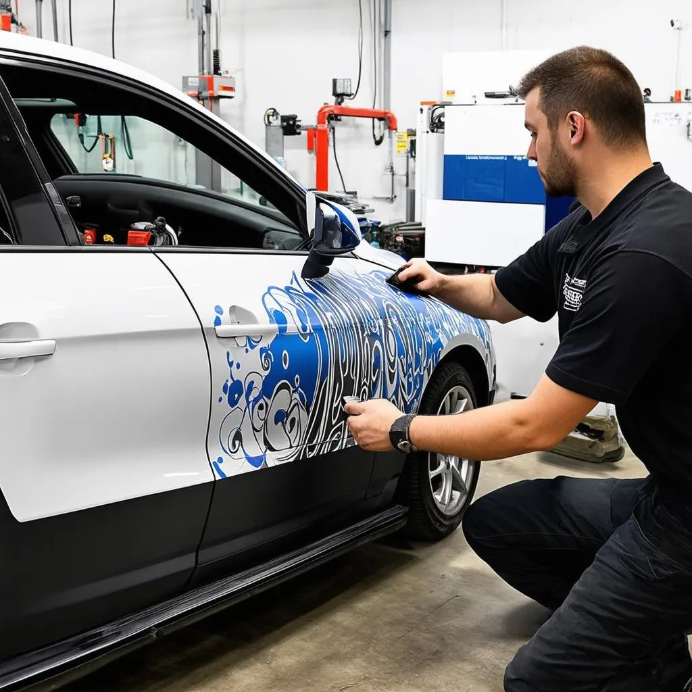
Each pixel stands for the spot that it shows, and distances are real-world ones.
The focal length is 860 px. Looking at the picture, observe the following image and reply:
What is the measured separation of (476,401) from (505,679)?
1309mm

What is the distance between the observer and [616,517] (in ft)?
7.02

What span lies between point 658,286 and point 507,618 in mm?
1315

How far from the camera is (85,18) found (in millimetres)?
8945

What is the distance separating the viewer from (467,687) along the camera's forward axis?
220 cm

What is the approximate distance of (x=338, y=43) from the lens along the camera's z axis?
813 centimetres

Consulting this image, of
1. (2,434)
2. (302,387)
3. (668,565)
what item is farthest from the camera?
(302,387)

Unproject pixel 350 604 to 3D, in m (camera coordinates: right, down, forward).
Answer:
(0.01, 0.78, 2.62)

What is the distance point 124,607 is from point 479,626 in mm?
1127

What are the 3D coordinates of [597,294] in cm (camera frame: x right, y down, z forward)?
(50, -10, 171)

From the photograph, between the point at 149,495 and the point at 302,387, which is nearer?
the point at 149,495

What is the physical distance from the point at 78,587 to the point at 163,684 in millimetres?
560

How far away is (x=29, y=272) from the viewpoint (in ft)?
5.30

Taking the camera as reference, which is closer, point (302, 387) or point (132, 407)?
point (132, 407)

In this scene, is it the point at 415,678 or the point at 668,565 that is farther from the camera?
the point at 415,678

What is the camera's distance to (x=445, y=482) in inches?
117

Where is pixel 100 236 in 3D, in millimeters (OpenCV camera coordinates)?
(-795, -353, 2799)

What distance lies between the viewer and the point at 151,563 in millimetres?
1870

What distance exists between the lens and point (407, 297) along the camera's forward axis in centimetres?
262

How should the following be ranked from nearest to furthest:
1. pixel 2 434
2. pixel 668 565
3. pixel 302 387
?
pixel 2 434 < pixel 668 565 < pixel 302 387

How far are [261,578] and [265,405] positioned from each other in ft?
1.44

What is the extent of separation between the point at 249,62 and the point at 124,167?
5.51 feet

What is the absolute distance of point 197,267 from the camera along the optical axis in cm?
196
